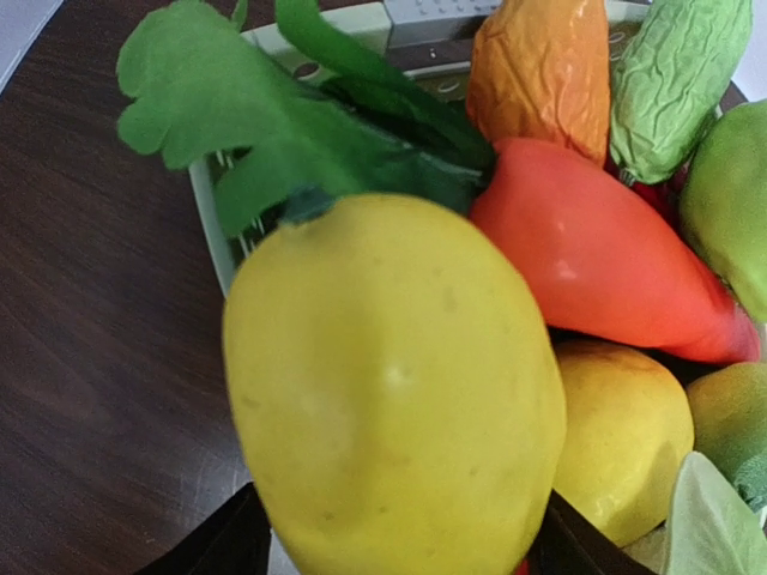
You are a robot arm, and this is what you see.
Q: Which horizontal and vertical shift centers the end effector on the leaf at (209, 90)?
A: About 3.3cm to the left and 9.5cm up.
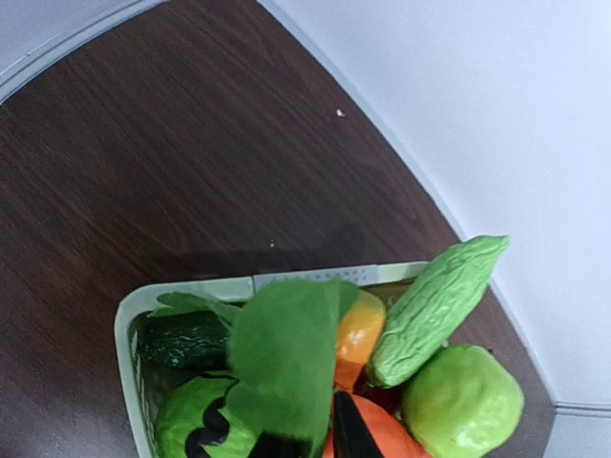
Q: Which horizontal and vertical shift centers the end effector on the leaf at (181, 302)?
A: About 5.9cm to the left and 0.7cm up.
